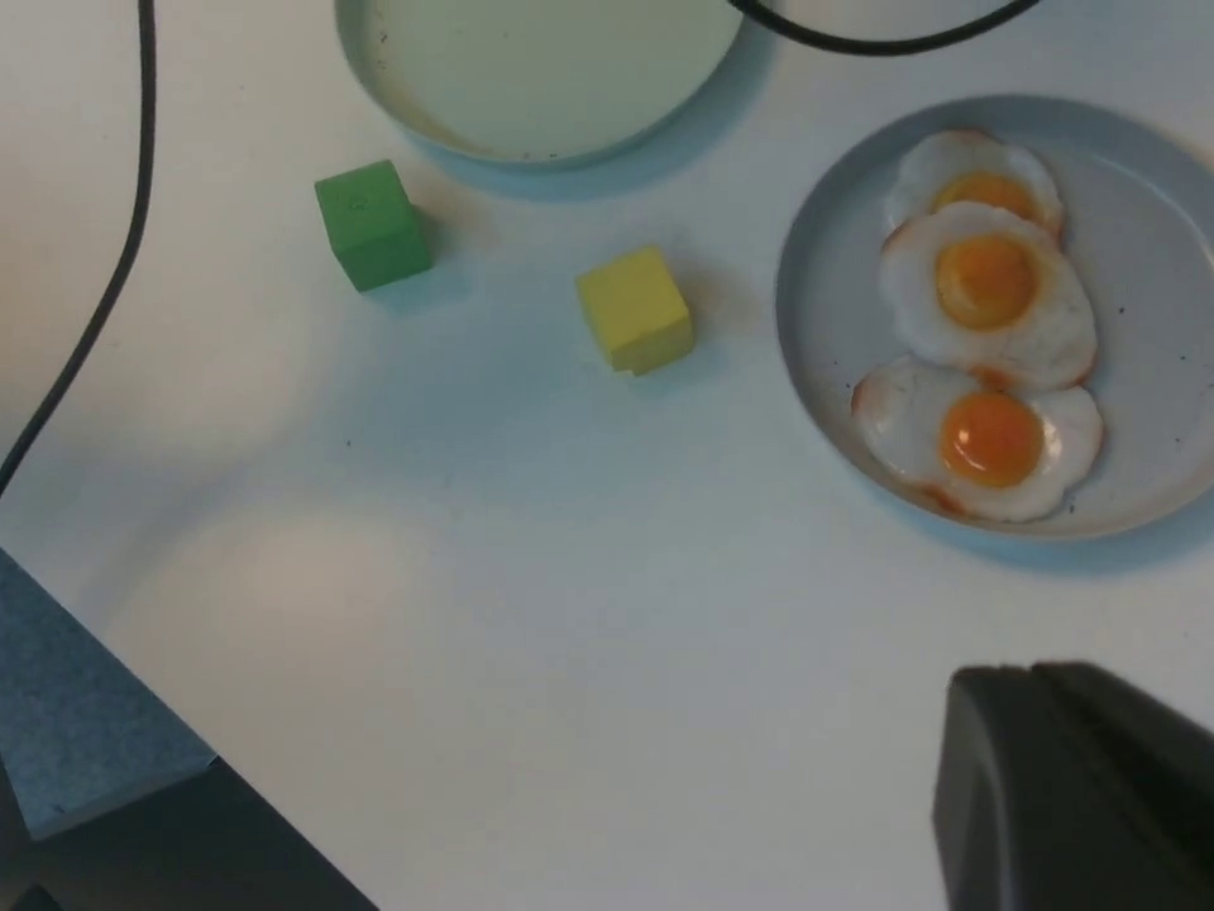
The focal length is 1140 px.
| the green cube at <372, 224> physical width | 3.9 cm |
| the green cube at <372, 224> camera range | 48.4 cm |
